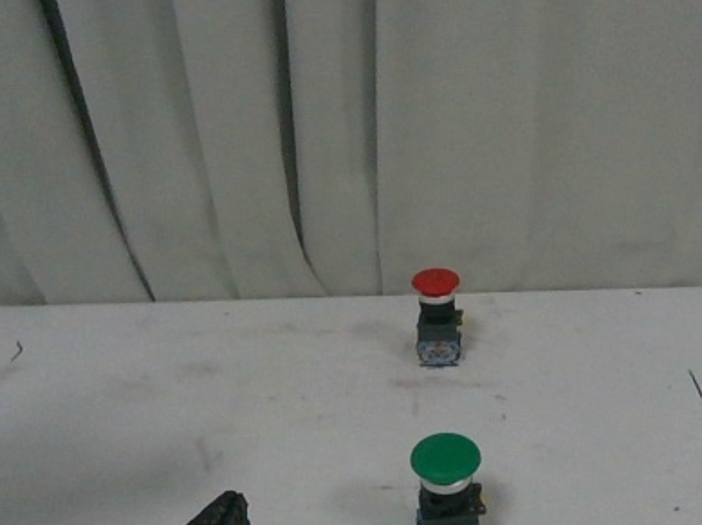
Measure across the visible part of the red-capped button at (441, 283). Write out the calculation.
Physical span ≈ 3.7 cm
Edges: (412, 283), (459, 283)
Span in pixels = 459 − 412 = 47 px
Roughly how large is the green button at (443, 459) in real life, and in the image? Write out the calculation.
Physical span ≈ 3.8 cm
Edges: (412, 459), (480, 459)
Span in pixels = 480 − 412 = 68 px
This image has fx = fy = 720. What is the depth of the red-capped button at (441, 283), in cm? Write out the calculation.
Distance = focal length × physical span ÷ span in pixels = 720 × 3.7 ÷ 47 = 56.7 cm
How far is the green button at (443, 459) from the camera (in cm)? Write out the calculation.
Distance = focal length × physical span ÷ span in pixels = 720 × 3.8 ÷ 68 = 40.2 cm
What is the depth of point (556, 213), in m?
0.654
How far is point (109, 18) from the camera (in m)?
0.550
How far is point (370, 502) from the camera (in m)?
0.471
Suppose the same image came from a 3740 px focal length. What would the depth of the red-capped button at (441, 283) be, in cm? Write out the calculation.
Distance = focal length × physical span ÷ span in pixels = 3740 × 3.7 ÷ 47 = 294.4 cm
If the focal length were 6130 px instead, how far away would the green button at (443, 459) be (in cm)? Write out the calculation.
Distance = focal length × physical span ÷ span in pixels = 6130 × 3.8 ÷ 68 = 342.6 cm
